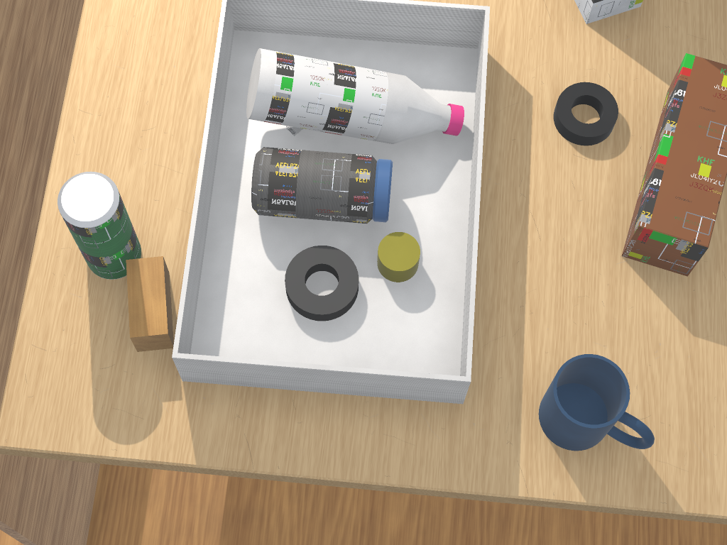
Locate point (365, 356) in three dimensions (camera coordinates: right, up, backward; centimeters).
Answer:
(0.2, -7.8, -116.0)

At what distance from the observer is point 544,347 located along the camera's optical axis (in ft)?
3.834

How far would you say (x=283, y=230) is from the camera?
1.204 m

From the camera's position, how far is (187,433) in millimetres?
1134

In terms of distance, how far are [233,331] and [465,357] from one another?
222mm

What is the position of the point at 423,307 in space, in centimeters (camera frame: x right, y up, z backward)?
(5.7, -3.3, -117.8)

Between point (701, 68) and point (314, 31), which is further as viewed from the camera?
point (314, 31)

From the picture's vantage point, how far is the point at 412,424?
1141mm

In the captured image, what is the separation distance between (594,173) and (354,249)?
0.826ft

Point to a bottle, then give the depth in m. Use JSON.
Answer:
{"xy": [344, 99], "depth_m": 1.169}

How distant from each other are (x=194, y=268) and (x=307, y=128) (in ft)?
0.579

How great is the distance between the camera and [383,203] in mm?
1158

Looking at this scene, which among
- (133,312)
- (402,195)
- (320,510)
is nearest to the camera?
(133,312)

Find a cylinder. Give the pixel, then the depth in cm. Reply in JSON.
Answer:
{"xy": [398, 257], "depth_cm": 116.4}

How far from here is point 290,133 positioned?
124.1cm

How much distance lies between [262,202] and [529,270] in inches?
10.37

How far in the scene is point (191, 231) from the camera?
1.124m

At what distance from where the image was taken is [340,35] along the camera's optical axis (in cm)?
127.7

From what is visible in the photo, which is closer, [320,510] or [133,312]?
[133,312]
